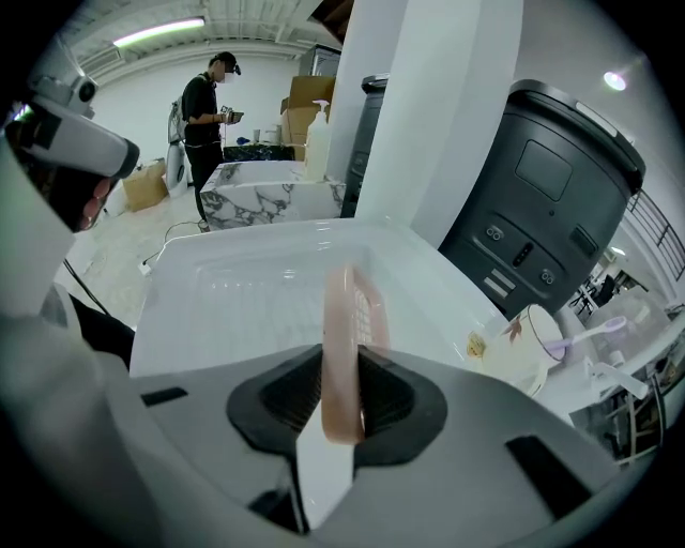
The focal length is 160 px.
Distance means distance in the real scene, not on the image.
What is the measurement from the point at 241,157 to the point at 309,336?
4.254ft

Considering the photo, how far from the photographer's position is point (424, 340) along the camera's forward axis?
19.2 centimetres

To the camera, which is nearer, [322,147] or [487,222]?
[487,222]

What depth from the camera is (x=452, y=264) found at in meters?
0.266

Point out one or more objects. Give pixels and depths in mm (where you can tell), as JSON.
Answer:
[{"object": "person", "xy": [209, 108]}, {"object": "flat pink plastic tray", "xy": [346, 320], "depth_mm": 104}]

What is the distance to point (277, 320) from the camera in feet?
0.618

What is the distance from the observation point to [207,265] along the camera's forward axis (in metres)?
0.193

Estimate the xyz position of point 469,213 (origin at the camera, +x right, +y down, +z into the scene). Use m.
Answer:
(0.425, -0.185, 0.444)

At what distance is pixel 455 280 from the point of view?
0.811 ft

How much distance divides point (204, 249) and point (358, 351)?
263 mm

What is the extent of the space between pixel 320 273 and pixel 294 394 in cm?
19.5

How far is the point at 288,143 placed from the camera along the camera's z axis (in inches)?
39.90

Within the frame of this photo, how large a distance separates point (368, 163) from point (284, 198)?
0.897 feet

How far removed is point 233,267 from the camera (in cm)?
20.9

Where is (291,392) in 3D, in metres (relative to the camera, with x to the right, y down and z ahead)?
(-0.025, 0.061, 0.067)

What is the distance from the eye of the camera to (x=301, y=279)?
0.238 meters

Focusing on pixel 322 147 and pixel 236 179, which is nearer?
pixel 322 147

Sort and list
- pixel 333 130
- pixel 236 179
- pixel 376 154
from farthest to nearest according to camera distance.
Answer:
pixel 333 130 > pixel 236 179 > pixel 376 154
